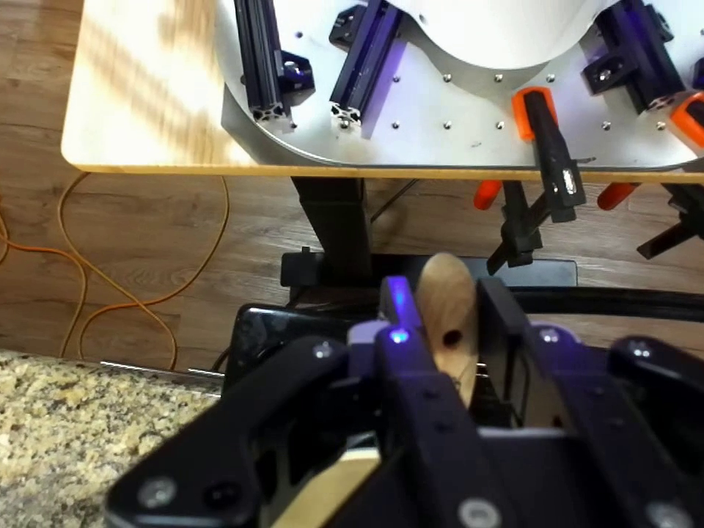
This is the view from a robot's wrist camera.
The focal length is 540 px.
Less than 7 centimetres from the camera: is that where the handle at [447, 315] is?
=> No.
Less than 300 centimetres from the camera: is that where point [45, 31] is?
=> Yes.
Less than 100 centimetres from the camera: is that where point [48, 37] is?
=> No.
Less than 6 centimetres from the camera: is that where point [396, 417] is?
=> No.
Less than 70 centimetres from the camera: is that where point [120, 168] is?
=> Yes.
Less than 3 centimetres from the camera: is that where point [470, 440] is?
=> No.
